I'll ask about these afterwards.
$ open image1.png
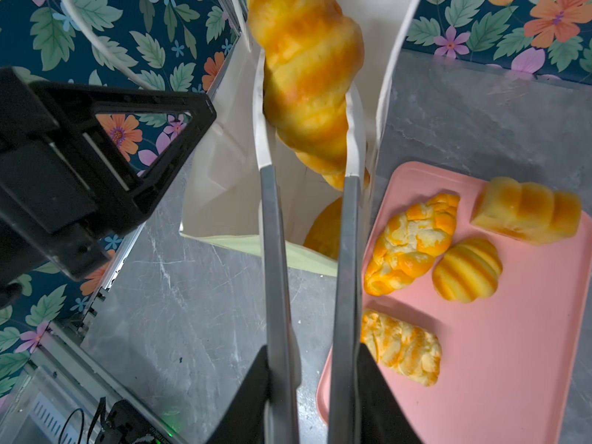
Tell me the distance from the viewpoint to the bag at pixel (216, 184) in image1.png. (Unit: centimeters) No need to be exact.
18 centimeters
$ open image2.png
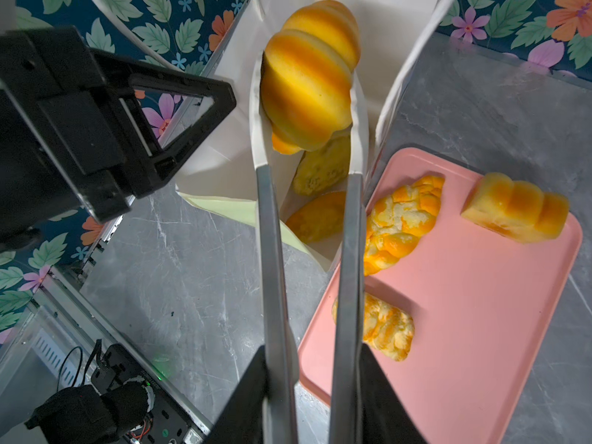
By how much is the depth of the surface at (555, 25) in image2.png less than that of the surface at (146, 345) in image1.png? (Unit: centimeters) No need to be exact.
13 centimeters
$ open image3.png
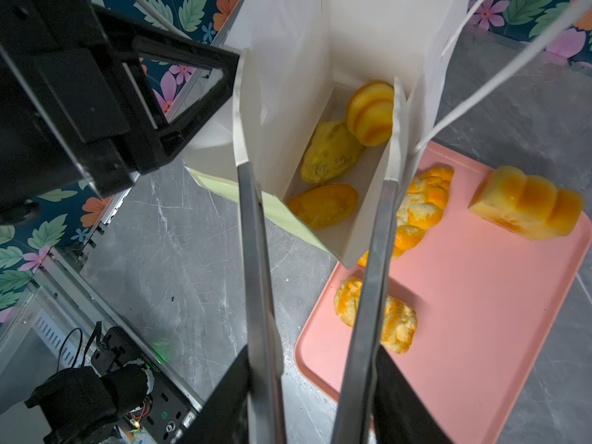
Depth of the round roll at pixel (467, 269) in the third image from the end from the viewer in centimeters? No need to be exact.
31 centimeters
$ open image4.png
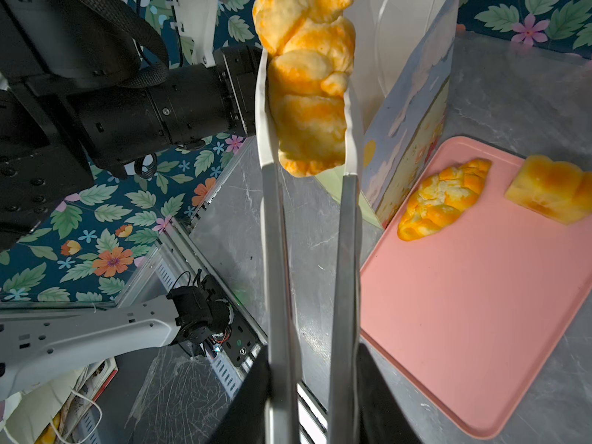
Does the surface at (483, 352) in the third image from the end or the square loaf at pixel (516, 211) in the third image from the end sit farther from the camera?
The surface at (483, 352) in the third image from the end
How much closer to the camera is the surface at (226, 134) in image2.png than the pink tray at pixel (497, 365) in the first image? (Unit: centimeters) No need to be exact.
12 centimeters
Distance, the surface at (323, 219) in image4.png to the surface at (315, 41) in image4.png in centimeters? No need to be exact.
42 centimeters
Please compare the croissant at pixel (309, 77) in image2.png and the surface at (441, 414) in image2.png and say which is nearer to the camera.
The croissant at pixel (309, 77) in image2.png
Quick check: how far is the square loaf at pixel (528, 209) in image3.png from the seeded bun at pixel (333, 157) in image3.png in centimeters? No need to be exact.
24 centimeters
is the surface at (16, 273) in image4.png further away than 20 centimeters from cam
Yes
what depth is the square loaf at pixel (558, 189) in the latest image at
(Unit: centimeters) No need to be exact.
31 centimeters
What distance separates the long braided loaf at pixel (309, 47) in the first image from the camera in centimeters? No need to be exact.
13 centimeters
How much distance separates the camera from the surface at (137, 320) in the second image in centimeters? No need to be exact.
48 centimeters
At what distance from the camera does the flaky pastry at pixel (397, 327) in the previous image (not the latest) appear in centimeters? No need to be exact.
31 centimeters
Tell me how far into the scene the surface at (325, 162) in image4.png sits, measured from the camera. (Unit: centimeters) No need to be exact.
13 centimeters
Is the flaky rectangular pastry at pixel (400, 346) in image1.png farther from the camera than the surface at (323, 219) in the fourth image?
No
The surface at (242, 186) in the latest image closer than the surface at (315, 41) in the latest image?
No
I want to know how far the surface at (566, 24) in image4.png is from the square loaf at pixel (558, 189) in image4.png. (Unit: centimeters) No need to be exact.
30 centimeters
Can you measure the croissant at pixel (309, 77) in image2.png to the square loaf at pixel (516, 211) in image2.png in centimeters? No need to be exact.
31 centimeters
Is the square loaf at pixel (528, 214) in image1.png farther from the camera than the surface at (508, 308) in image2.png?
No
